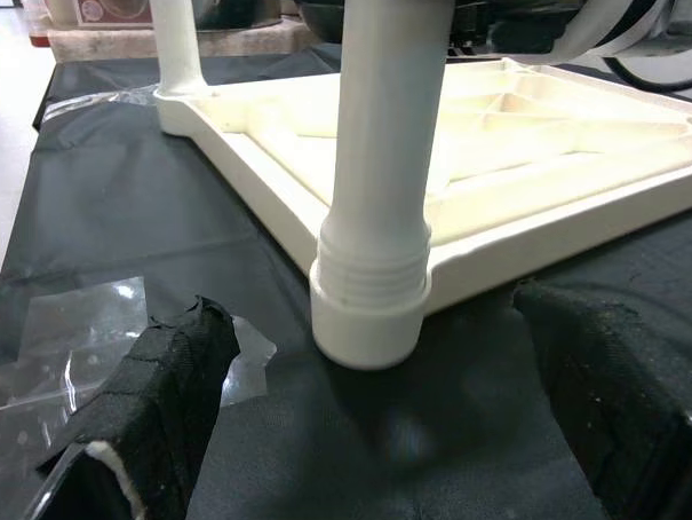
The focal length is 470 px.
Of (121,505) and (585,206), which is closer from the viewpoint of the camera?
(121,505)

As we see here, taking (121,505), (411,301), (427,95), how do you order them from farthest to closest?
1. (411,301)
2. (427,95)
3. (121,505)

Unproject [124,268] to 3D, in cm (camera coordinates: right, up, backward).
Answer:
(-13.0, -0.5, -27.0)

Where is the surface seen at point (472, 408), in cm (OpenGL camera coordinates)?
(5.4, -6.3, -19.6)

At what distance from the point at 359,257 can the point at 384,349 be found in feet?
0.17

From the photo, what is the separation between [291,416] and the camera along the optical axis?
0.623ft

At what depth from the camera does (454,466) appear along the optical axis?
174 millimetres

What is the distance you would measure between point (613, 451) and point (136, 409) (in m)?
0.07

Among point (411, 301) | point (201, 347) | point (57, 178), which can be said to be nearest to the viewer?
point (201, 347)

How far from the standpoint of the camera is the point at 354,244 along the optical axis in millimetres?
165

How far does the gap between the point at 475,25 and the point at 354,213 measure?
2.74 inches

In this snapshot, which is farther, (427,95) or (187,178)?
(187,178)

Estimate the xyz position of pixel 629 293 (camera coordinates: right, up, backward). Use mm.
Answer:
(162, -19, -259)

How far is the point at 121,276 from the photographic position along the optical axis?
26.4 cm

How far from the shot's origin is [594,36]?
151 mm

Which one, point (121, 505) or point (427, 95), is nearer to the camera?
point (121, 505)

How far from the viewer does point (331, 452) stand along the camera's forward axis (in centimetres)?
17.7

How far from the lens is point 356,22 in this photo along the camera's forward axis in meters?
0.13

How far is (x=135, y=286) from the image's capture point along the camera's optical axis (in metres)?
0.26

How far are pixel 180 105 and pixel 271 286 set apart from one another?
0.24 meters

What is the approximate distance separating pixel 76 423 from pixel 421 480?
0.14 meters

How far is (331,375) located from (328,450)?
0.04 m

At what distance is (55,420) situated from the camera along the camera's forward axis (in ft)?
0.60
